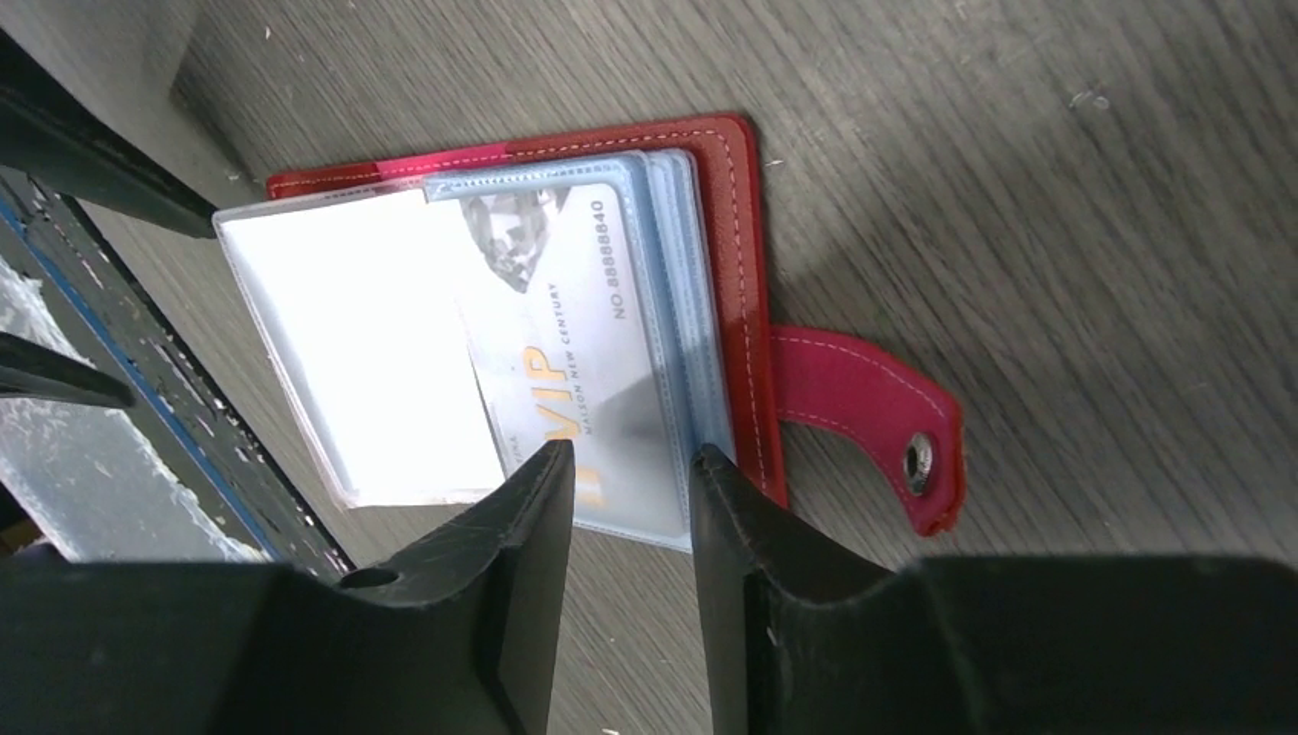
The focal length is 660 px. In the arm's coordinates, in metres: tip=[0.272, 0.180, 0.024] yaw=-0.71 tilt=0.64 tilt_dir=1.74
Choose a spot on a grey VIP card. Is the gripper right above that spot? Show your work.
Grey VIP card: pixel (574, 369)
Where the gripper would land: (633, 450)
Offset right in the image ≈ -0.015 m
Offset up in the image ≈ 0.017 m
Image right, in the arm's axes = (cos(yaw), sin(yaw)) = (cos(-0.71), sin(-0.71)) = (0.758, -0.652)
Image up, in the arm's axes = (-sin(yaw), cos(yaw)) = (0.652, 0.758)
Move = offset right × image right + offset up × image up = -0.015 × (0.758, -0.652) + 0.017 × (0.652, 0.758) = (0.000, 0.023) m
New position = tip + move = (0.272, 0.180) + (0.000, 0.023) = (0.272, 0.203) m
Length of the move = √(0.000² + 0.023²) = 0.023 m
Lined up (within 0.02 m)? 0.023 ≥ 0.02, so no
